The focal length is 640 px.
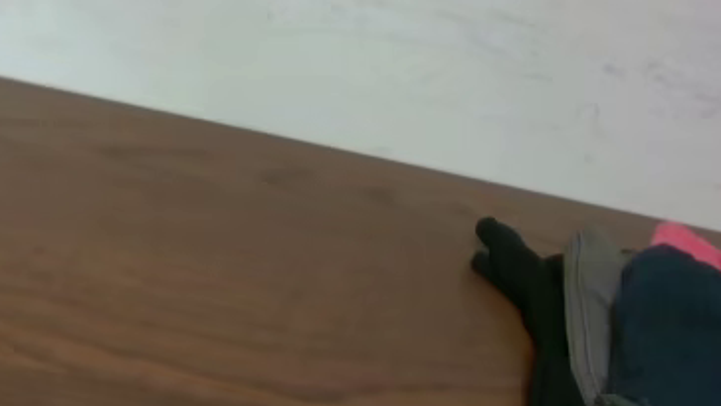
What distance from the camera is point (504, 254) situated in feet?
1.60

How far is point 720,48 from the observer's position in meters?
0.60

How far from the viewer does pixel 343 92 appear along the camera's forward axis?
59.1 centimetres

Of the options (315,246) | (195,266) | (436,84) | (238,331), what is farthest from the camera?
(436,84)

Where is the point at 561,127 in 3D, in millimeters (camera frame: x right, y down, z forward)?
(180, -68, 623)

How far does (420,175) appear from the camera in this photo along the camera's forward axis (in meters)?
0.62

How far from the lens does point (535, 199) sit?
0.64 metres

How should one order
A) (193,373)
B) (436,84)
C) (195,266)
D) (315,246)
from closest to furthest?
1. (193,373)
2. (195,266)
3. (315,246)
4. (436,84)

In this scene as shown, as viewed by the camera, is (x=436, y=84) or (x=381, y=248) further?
(x=436, y=84)

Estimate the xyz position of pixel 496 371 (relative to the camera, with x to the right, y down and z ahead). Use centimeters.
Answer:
(7.9, 10.1, 39.7)

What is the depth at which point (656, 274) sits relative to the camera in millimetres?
418

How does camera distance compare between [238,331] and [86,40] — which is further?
[86,40]

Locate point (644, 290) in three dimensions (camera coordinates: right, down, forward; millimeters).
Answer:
(166, 52, 408)

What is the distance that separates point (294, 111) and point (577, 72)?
0.822ft

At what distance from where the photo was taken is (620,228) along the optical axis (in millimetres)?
629

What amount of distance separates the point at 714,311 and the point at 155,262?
0.33m

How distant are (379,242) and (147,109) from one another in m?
0.26

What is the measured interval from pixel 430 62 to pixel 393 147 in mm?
86

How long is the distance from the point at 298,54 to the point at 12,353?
36.4cm

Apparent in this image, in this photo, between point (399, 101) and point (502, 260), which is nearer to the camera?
point (502, 260)

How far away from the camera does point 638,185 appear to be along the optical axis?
0.66m

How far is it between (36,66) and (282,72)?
0.749 feet

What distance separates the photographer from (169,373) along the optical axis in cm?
31.6
